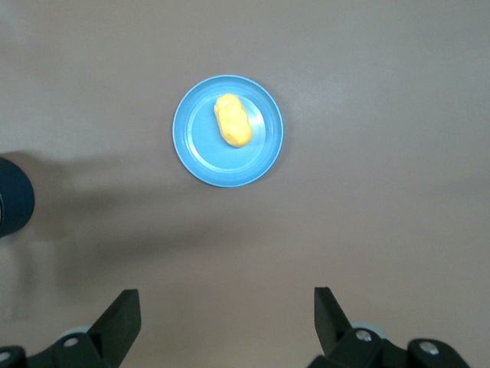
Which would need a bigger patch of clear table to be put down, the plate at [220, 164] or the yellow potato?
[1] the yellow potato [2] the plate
2

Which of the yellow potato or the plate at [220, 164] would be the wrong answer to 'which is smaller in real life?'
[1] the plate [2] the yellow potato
1

